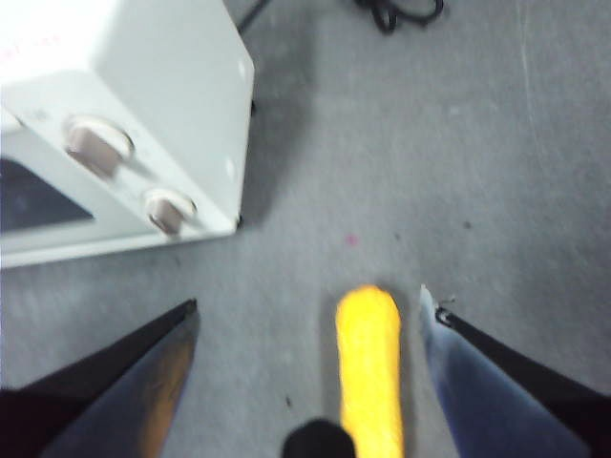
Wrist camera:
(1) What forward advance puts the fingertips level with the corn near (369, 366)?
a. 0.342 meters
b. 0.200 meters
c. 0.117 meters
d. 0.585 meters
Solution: c.
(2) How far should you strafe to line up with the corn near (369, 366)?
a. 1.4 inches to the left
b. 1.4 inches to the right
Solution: b.
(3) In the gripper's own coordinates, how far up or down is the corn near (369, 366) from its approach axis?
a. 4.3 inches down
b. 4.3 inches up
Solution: a.
